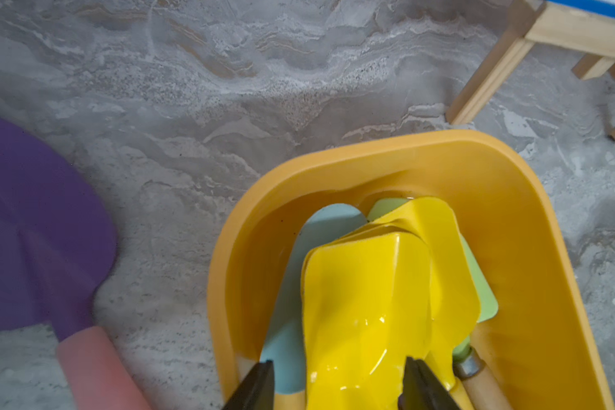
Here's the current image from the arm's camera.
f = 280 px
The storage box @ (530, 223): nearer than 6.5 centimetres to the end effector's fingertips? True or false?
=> false
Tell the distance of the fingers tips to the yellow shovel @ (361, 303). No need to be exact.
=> around 2 centimetres
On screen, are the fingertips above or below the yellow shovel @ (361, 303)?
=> below
